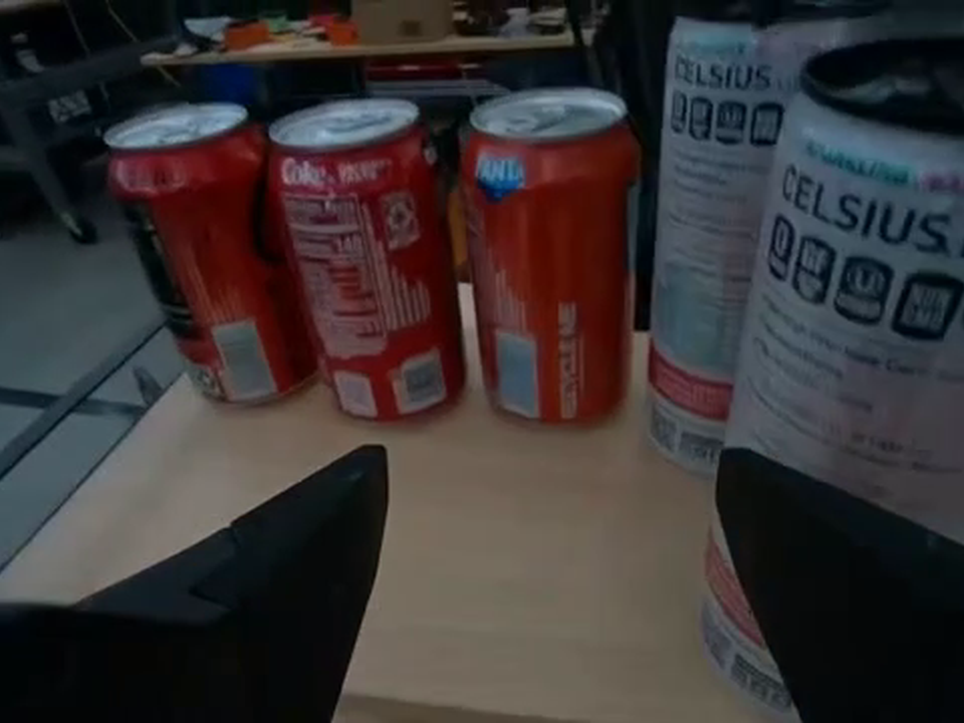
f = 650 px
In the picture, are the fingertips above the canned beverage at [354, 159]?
No.
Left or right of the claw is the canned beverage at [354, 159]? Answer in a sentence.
The canned beverage at [354, 159] is positioned to the gripper's left.
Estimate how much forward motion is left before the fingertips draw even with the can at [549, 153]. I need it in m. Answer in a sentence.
Along the tool axis, the can at [549, 153] sits beyond the tool tip by 0.122 m.
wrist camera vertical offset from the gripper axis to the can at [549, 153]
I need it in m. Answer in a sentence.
In the gripper's frame, the can at [549, 153] sits relative to its pointing line, up or down, at 0.049 m up.
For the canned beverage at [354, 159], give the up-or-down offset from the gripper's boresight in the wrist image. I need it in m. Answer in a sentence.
Looking through the wrist camera, the vertical separation between the gripper's forward line and the canned beverage at [354, 159] is 0.046 m up.
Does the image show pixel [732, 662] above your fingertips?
No.
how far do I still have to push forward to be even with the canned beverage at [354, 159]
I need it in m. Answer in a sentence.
The axial distance from the jaws to the canned beverage at [354, 159] is 0.131 m.
